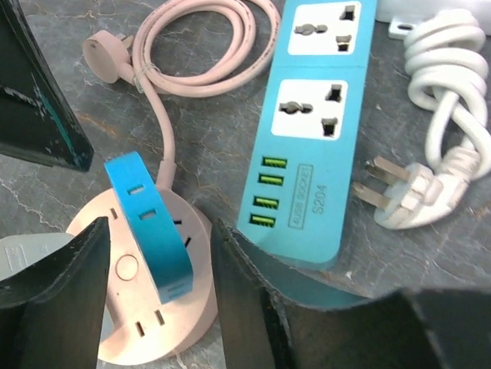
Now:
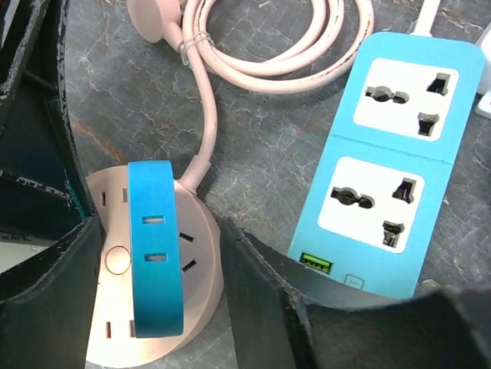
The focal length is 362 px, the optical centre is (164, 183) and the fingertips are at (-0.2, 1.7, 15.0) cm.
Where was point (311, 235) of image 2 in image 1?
[267, 142]
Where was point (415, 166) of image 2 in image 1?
[339, 74]
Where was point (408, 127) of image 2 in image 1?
[330, 48]
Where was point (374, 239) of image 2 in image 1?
[316, 134]
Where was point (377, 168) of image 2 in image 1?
[311, 82]
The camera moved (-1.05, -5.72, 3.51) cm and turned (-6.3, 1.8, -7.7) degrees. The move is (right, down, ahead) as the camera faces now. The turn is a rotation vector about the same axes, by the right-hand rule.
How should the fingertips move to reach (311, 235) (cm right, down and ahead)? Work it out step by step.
In image 1: (267, 142)
Lens distortion: small
With the camera's turn undone = (267, 142) rotated by (6.3, -1.8, 7.7) degrees = (264, 115)
Disparity in y = 115 - 235 = -120 px
Pixels from centre = 115 - 183 = -68 px
Depth = (focal length * move down - pixels from centre * move ahead) / disparity = (362 * (-5.72) - (-68) * 3.51) / (-120) = (-2070.64 - (-238.68)) / (-120) = -1831.96 / (-120) = 15.3 cm
Right of the camera = (x - centre x) * depth / focal length = (311 - 164) * 15.3 / 362 = 6.2 cm
Down from the camera = (y - centre y) * depth / focal length = (235 - 183) * 15.3 / 362 = 2.2 cm
Offset = (right, down, depth) - fingertips = (6.2, 2.2, 15.3) - (-0.2, 1.7, 15.0) = (6.4, 0.5, 0.3) cm
Would the fingertips close on that exact spot? no
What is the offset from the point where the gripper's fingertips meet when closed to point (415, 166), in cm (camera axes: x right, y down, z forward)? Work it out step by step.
In image 1: (339, 74)
Lens distortion: small
With the camera's turn undone = (339, 74) rotated by (6.3, -1.8, 7.7) degrees = (347, 56)
Disparity in y = 56 - 166 = -110 px
Pixels from centre = 56 - 183 = -127 px
Depth = (focal length * move down - pixels from centre * move ahead) / disparity = (362 * (-5.72) - (-127) * 3.51) / (-110) = (-2070.64 - (-445.77)) / (-110) = -1624.87 / (-110) = 14.8 cm
Right of the camera = (x - centre x) * depth / focal length = (415 - 164) * 14.8 / 362 = 10.3 cm
Down from the camera = (y - centre y) * depth / focal length = (166 - 183) * 14.8 / 362 = -0.7 cm
Offset = (right, down, depth) - fingertips = (10.3, -0.7, 14.8) - (-0.2, 1.7, 15.0) = (10.5, -2.4, -0.2) cm
Would the fingertips close on that exact spot? no
